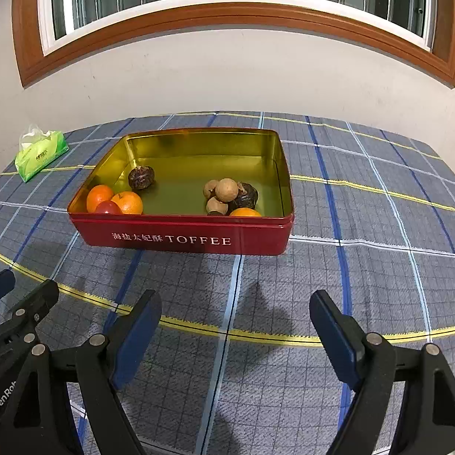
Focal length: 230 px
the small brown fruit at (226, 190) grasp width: 2 cm.
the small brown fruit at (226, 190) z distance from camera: 22 cm.
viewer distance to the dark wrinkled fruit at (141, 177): 28 cm.
